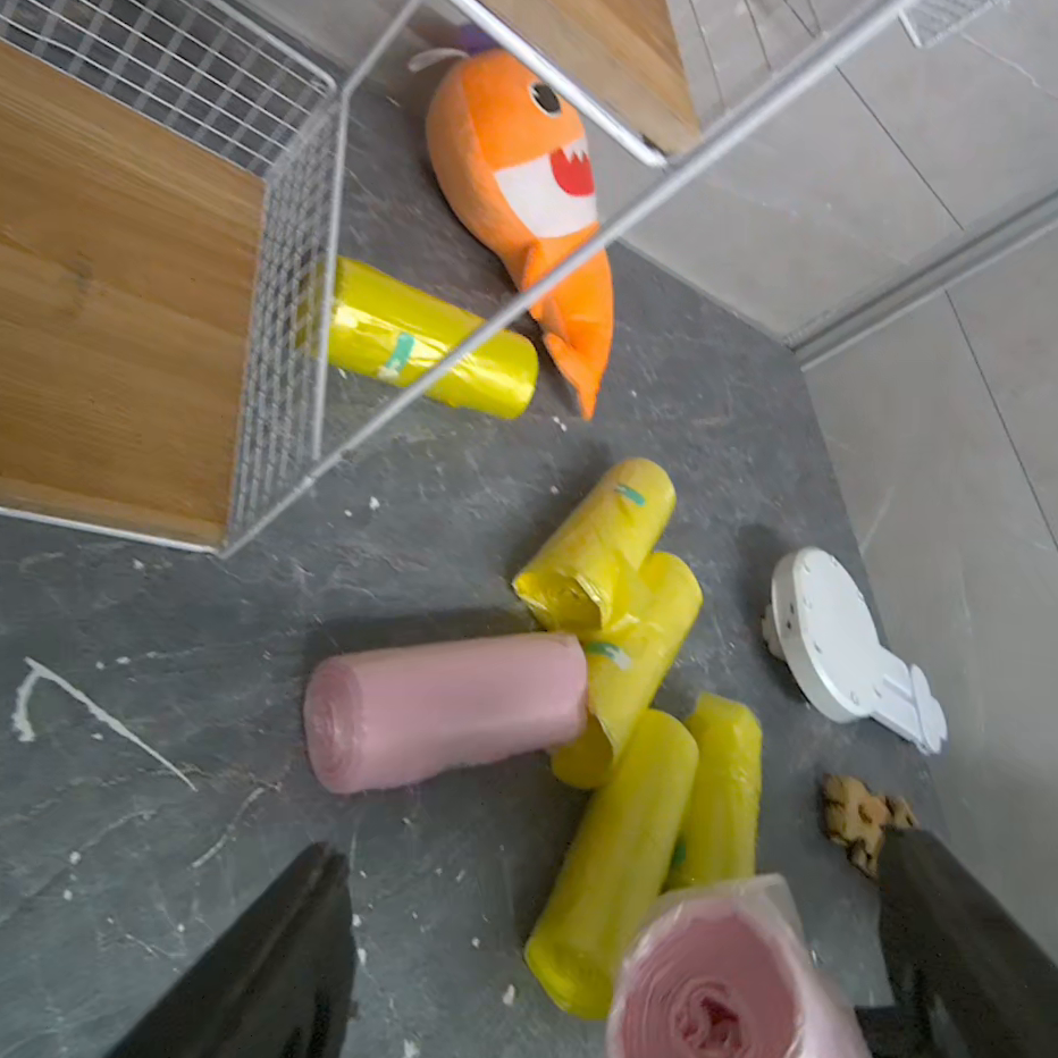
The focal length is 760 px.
the yellow roll at 611,876, width
1: 1.8 in
2: 5.8 in
3: 10.6 in
4: 3.2 in
=> 1
longest dimension the outermost pink roll at 406,711
1: 12.4 in
2: 8.0 in
3: 5.1 in
=> 3
I'd like to know which is nearer the camera: the outermost pink roll at 406,711 or the yellow roll at 611,876.
1: the yellow roll
2: the outermost pink roll
=> 2
